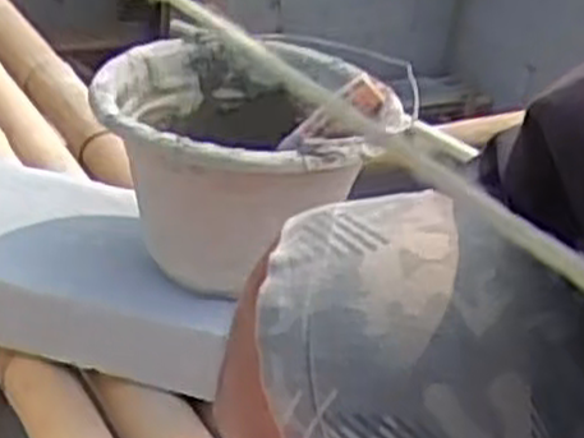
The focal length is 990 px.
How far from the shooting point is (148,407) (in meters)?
0.83

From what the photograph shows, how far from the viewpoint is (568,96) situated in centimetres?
27.6

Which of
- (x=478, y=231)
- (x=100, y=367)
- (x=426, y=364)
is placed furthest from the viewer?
(x=100, y=367)

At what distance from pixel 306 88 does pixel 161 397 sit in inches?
12.43

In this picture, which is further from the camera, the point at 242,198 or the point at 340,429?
the point at 242,198

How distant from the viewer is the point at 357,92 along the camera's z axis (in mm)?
823

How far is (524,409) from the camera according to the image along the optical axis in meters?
0.26

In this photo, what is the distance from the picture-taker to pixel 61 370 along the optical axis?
84.9 centimetres

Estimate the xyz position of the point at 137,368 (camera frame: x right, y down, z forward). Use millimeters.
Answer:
(-133, 129, 843)

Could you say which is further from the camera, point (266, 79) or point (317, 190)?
point (266, 79)

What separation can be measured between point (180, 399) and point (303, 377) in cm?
59.7

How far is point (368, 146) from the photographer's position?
2.503 ft

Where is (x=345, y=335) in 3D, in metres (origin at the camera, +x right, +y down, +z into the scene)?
(0.014, 0.030, 0.258)

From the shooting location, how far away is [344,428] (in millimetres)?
258

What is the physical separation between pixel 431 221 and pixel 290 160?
0.45m

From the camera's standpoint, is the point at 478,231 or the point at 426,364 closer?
the point at 426,364

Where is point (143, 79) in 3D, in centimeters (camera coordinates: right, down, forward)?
(-13.1, -12.2, 87.7)

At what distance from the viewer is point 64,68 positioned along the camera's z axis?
1.42 meters

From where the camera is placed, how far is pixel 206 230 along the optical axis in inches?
31.03

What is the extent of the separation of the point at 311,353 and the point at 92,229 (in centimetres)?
67.3

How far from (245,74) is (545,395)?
2.246ft

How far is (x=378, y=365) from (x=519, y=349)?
38 millimetres

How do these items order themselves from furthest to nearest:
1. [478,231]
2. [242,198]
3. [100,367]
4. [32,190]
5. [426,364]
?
[32,190] → [100,367] → [242,198] → [478,231] → [426,364]
